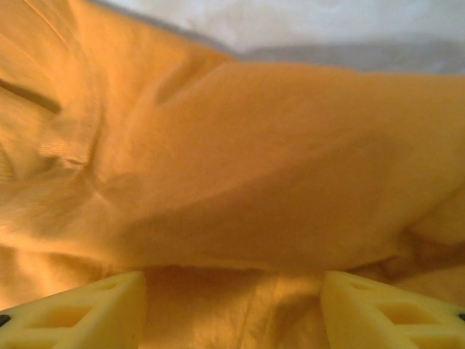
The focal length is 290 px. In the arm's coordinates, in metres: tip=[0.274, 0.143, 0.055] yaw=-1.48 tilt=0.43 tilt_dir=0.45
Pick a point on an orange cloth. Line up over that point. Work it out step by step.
Orange cloth: pixel (157, 153)
Going straight down, the gripper lands at: (240, 270)
Offset right in the picture ~ -0.033 m
Offset up in the picture ~ 0.044 m
Picture right, in the arm's axes = (cos(yaw), sin(yaw)) = (cos(-1.48), sin(-1.48)) = (0.091, -0.996)
Picture up, in the arm's axes = (-sin(yaw), cos(yaw)) = (0.996, 0.091)
Move = offset right * picture right + offset up * picture up = -0.033 * (0.091, -0.996) + 0.044 * (0.996, 0.091) = (0.041, 0.037) m
Target = tip + move = (0.274, 0.143) + (0.041, 0.037) = (0.315, 0.180) m
Distance to move = sqrt(0.041**2 + 0.037**2) = 0.055 m
Lined up before moving (within 0.02 m)? 0.055 >= 0.02, so no
